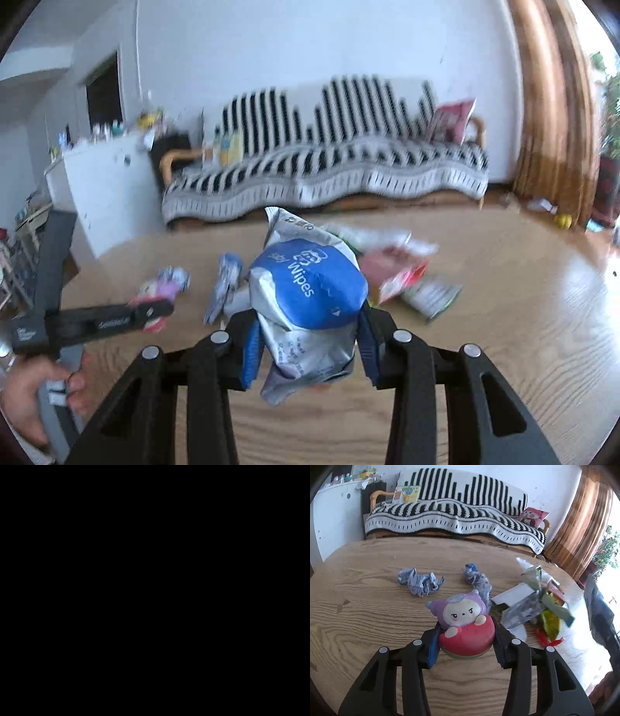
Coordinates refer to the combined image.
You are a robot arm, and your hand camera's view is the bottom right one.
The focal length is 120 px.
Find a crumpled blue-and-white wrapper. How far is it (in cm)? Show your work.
Position in the image: (421, 582)
Edge pixels: (417, 595), (422, 573)
Size in pixels = √((422 - 417)² + (595 - 573)²) = 23 px
Real size ≈ 3.8 cm
Distance from the camera = focal length × real size / size in pixels = 120 × 3.8 / 23 = 19.8 cm
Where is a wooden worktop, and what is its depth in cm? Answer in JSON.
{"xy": [368, 616], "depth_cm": 15.0}
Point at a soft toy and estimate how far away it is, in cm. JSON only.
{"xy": [464, 625], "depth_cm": 10.2}
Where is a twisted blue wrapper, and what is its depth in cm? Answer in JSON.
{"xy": [478, 581], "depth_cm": 22.1}
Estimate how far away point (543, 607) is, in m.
0.196
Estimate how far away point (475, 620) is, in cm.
10.6
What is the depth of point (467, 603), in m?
0.115
